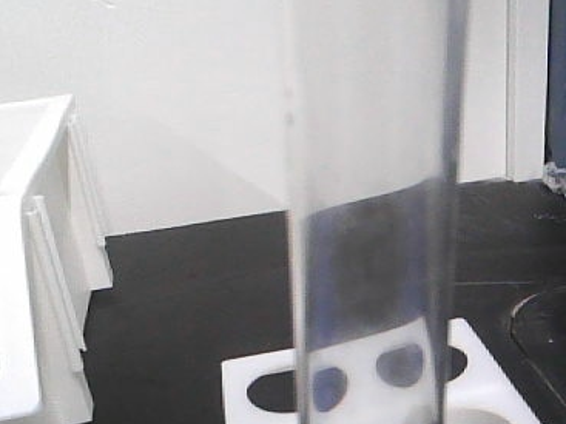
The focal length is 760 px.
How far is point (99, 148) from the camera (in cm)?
52.3
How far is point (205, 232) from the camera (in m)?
0.539
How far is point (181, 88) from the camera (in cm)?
51.5
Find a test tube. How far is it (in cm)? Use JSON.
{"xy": [377, 13], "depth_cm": 8.2}
